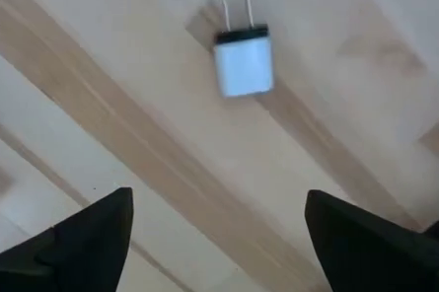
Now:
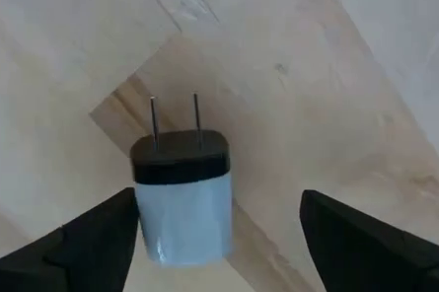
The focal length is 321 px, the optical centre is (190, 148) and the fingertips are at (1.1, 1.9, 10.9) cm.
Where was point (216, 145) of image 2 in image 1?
[261, 24]
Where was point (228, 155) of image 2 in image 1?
[269, 31]
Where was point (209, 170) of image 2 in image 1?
[258, 34]
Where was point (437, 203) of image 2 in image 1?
[399, 63]
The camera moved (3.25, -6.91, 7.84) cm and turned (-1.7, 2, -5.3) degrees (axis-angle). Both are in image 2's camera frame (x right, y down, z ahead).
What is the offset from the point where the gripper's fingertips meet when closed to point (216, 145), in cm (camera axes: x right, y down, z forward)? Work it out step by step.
Same point in image 1: (261, 24)
Lens distortion: small
Without the rotation = (261, 24) rotated by (1.7, -2, 5.3) degrees = (262, 21)
Shift in y = 21 − 145 = -124 px
Pixels from centre = 21 − 148 = -127 px
Depth = (focal length × move down − pixels from centre × move ahead) / shift = (321 × (-6.91) − (-127) × 7.84) / (-124) = (-2218.11 − (-995.68)) / (-124) = -1222.43 / (-124) = 9.9 cm
Right of the camera = (x − centre x) × depth / focal length = (216 − 190) × 9.9 / 321 = 0.8 cm
Down from the camera = (y − centre y) × depth / focal length = (145 − 148) × 9.9 / 321 = -0.1 cm
From the fingertips = (right, down, depth) − fingertips = (0.8, -0.1, 9.9) − (1.1, 1.9, 10.9) = (-0.3, -2.0, -1.0) cm
If I closed now, would that point be between the fingertips? no
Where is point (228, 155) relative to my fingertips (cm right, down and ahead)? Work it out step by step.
Same point in image 1: (269, 31)
Lens distortion: small
Without the rotation = (269, 31) rotated by (1.7, -2, 5.3) degrees = (269, 29)
Shift in y = 29 − 155 = -126 px
Pixels from centre = 29 − 148 = -119 px
Depth = (focal length × move down − pixels from centre × move ahead) / shift = (321 × (-6.91) − (-119) × 7.84) / (-126) = (-2218.11 − (-932.96)) / (-126) = -1285.15 / (-126) = 10.2 cm
Right of the camera = (x − centre x) × depth / focal length = (228 − 190) × 10.2 / 321 = 1.2 cm
Down from the camera = (y − centre y) × depth / focal length = (155 − 148) × 10.2 / 321 = 0.2 cm
From the fingertips = (right, down, depth) − fingertips = (1.2, 0.2, 10.2) − (1.1, 1.9, 10.9) = (0.1, -1.7, -0.7) cm
If I closed now, would that point be between the fingertips? maybe
